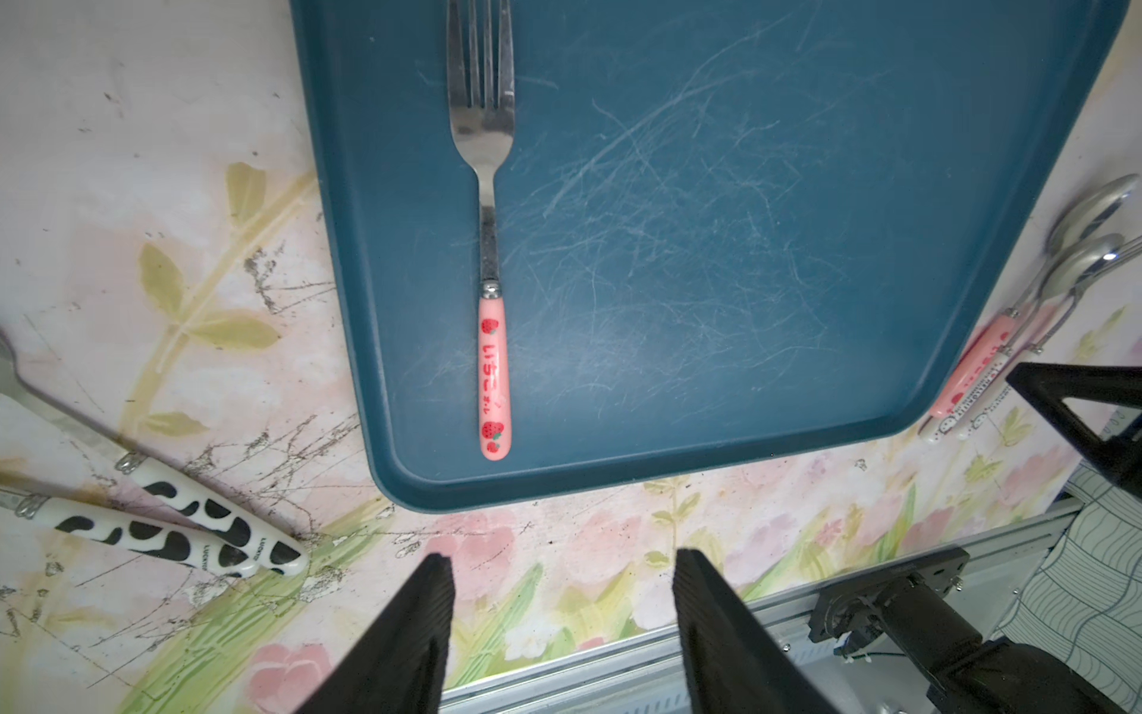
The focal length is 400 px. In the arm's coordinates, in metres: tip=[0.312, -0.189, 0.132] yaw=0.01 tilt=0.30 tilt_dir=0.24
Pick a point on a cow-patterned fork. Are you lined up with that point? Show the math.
Cow-patterned fork: pixel (271, 548)
Going straight down, the gripper lands at: (502, 380)
Gap right in the picture ≈ -0.113 m
Gap up in the picture ≈ -0.072 m
Picture right, in the arm's axes = (cos(yaw), sin(yaw)) = (cos(0.01), sin(0.01)) = (1.000, 0.010)
Picture up, in the arm's axes = (-sin(yaw), cos(yaw)) = (-0.010, 1.000)
Move = gap right × picture right + gap up × picture up = -0.113 × (1.000, 0.010) + (-0.072) × (-0.010, 1.000) = (-0.112, -0.073) m
Target = tip + move = (0.312, -0.189) + (-0.112, -0.073) = (0.200, -0.262) m
Distance to move = √((-0.112)² + (-0.073)²) = 0.134 m
Lined up (within 0.02 m)? 0.134 ≥ 0.02, so no
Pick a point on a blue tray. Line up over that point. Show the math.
Blue tray: pixel (775, 169)
Going straight down, the gripper lands at: (502, 380)
Gap right in the picture ≈ 0.136 m
Gap up in the picture ≈ 0.083 m
Picture right, in the arm's axes = (cos(yaw), sin(yaw)) = (cos(0.01), sin(0.01)) = (1.000, 0.010)
Picture up, in the arm's axes = (-sin(yaw), cos(yaw)) = (-0.010, 1.000)
Move = gap right × picture right + gap up × picture up = 0.136 × (1.000, 0.010) + 0.083 × (-0.010, 1.000) = (0.135, 0.084) m
Target = tip + move = (0.312, -0.189) + (0.135, 0.084) = (0.447, -0.105) m
Distance to move = √(0.135² + 0.084²) = 0.159 m
Lined up already (within 0.02 m)? 0.159 ≥ 0.02, so no
